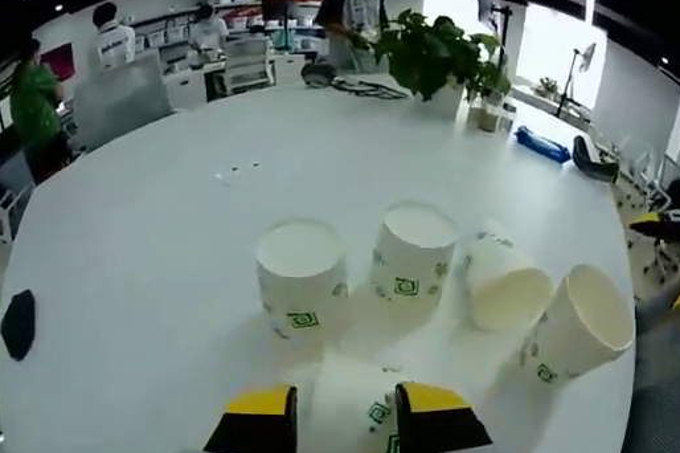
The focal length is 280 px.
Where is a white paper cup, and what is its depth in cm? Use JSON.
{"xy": [417, 239], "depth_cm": 17.5}
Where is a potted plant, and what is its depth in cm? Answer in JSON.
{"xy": [439, 62], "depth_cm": 54.1}
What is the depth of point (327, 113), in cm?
64.9
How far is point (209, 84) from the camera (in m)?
2.14
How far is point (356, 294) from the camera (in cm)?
24.8
